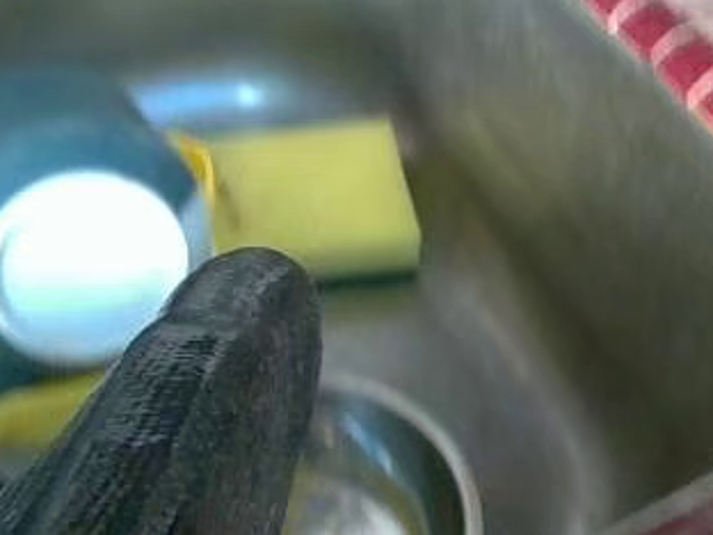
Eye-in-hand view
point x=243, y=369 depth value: 79 mm.
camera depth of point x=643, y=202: 280 mm.
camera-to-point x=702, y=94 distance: 249 mm.
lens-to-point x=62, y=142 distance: 272 mm.
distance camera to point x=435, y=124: 395 mm.
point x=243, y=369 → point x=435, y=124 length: 326 mm.
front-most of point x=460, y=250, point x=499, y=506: Point x=499, y=506.
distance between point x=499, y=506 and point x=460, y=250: 110 mm.
